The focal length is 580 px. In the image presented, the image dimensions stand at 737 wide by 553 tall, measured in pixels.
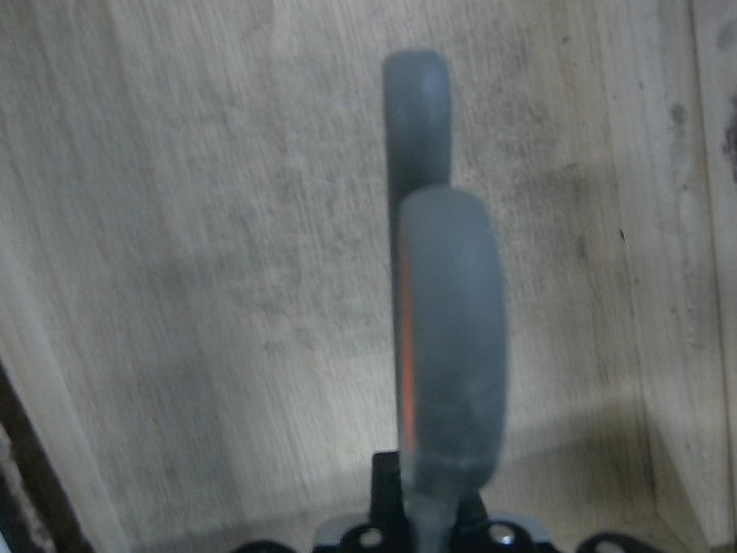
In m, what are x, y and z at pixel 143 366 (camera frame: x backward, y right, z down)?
(-0.209, -0.081, 0.033)

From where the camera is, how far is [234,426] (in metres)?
0.216

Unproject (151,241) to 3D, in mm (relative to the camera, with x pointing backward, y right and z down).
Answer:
(-198, -74, -12)

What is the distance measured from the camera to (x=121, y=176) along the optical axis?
7.60 inches

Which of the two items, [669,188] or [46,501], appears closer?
[46,501]

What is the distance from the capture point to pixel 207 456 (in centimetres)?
21.8

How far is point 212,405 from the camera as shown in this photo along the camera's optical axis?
21.4 centimetres

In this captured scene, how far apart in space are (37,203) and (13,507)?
10.5cm

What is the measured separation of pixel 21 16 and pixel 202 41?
0.182 ft

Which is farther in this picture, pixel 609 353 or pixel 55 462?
pixel 609 353

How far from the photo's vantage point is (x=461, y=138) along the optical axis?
0.645 feet

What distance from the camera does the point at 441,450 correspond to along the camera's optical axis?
8.3cm

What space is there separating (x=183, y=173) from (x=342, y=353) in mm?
83

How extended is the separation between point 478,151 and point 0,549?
0.173 metres

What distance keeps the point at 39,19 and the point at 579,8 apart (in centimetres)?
17.3

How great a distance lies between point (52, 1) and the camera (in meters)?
0.180

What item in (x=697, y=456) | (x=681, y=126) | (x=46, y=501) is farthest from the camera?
(x=697, y=456)

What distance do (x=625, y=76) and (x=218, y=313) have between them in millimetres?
157

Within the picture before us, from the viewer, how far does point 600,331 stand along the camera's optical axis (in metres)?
0.217

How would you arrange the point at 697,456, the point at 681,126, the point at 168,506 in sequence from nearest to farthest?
the point at 681,126, the point at 697,456, the point at 168,506

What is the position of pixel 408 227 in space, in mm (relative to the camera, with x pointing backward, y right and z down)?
(-86, 6, -7)

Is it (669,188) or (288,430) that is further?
(288,430)

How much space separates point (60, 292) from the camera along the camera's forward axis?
0.201 metres
